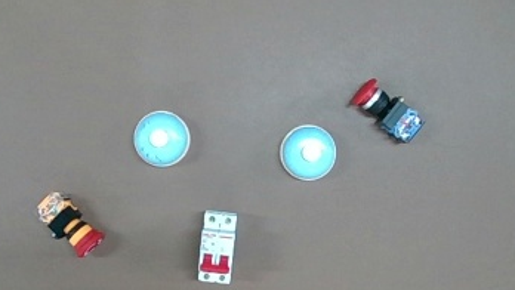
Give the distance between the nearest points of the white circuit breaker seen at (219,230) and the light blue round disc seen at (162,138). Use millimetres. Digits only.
65
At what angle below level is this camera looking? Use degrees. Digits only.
89
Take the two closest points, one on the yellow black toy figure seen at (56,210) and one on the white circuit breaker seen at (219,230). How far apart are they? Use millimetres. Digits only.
114
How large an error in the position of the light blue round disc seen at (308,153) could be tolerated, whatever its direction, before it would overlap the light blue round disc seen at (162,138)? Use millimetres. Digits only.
104
